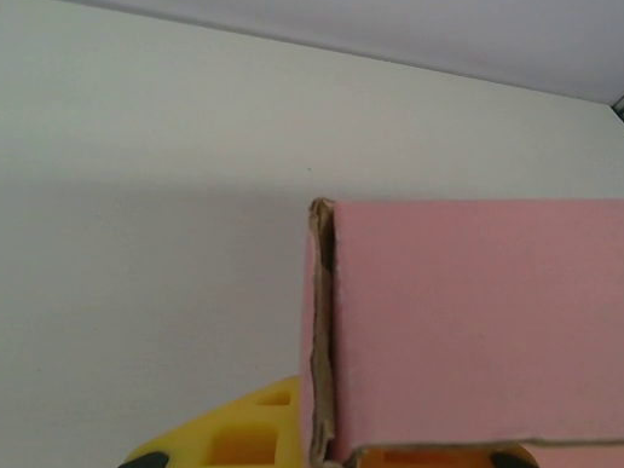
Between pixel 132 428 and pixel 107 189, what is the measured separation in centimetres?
14.3

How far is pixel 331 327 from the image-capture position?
0.201ft

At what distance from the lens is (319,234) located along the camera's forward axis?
0.071 m

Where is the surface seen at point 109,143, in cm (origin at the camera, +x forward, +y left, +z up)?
(31.3, 13.2, 5.9)

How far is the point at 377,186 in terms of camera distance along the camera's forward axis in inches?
14.91

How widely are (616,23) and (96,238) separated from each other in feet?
2.200

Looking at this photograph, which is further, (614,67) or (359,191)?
(614,67)

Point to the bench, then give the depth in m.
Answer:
(127, 178), 0.301 m

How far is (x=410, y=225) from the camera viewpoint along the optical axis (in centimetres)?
7.0

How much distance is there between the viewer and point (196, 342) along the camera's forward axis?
253mm

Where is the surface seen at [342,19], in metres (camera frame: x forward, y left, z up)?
(0.506, -0.034, 0.231)

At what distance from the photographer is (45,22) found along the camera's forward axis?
360 mm

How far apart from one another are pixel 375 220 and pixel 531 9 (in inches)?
23.68

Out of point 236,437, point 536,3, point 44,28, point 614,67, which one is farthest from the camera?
point 614,67

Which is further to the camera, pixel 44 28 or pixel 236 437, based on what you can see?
pixel 44 28

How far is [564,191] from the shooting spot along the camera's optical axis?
474mm

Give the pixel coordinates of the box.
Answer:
(514, 323)

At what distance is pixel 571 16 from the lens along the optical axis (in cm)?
56.8
